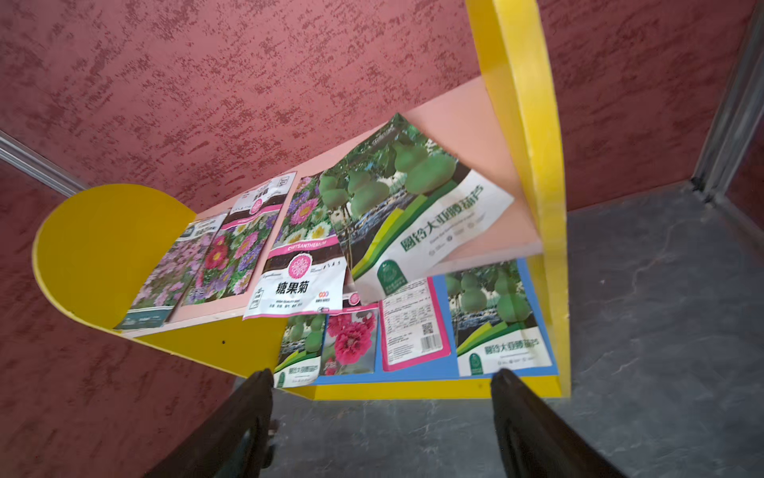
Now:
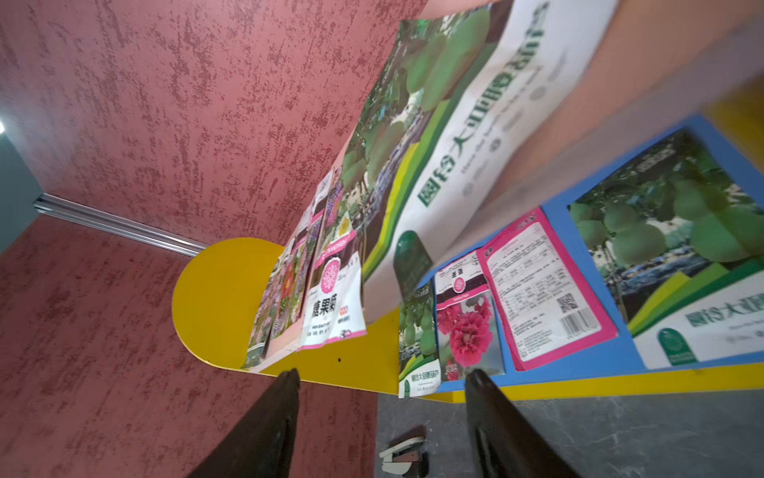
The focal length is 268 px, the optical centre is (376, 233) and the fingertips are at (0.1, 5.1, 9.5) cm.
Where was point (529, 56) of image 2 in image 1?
[470, 204]
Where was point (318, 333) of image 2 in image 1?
[284, 307]
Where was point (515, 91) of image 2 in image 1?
[462, 217]
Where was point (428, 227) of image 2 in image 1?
[406, 263]
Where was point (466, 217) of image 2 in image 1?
[428, 266]
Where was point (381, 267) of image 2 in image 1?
[367, 275]
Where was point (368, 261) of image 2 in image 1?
[355, 268]
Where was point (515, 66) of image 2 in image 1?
[463, 205]
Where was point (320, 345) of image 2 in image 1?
[287, 316]
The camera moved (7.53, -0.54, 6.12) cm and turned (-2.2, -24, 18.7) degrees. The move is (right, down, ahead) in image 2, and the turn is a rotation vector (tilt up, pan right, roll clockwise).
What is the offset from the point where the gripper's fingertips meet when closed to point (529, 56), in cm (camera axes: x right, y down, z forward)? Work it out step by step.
In image 1: (470, 204)
Lens distortion: small
Without the rotation = (470, 204) rotated by (2.2, 24, -18.7) degrees = (605, 125)
Disparity in x = 605 − 529 = 76 px
Pixels from centre = 605 − 376 = 229 px
Depth = (focal length × move right − pixels from centre × move ahead) / disparity = (268 × 7.53 − 229 × 6.12) / 76 = (2018.04 − 1401.48) / 76 = 616.56 / 76 = 8.1 cm
Right of the camera ≈ 4.6 cm
Down from the camera ≈ -5.0 cm
Offset = (right, down, depth) − fingertips = (4.6, -5.0, 8.1) − (0.1, 5.1, 9.5) = (4.5, -10.1, -1.4) cm
Is that point where the fingertips would close? no
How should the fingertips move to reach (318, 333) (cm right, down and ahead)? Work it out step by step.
In image 1: (284, 307)
Lens distortion: small
Without the rotation = (284, 307) rotated by (2.2, 24, -18.7) degrees = (424, 300)
Disparity in x = 424 − 318 = 106 px
Pixels from centre = 424 − 376 = 48 px
Depth = (focal length × move right − pixels from centre × move ahead) / disparity = (268 × 7.53 − 48 × 6.12) / 106 = (2018.04 − 293.76) / 106 = 1724.28 / 106 = 16.3 cm
Right of the camera ≈ -3.5 cm
Down from the camera ≈ 5.7 cm
Offset = (right, down, depth) − fingertips = (-3.5, 5.7, 16.3) − (0.1, 5.1, 9.5) = (-3.6, 0.6, 6.8) cm
Is that point where the fingertips would close? no
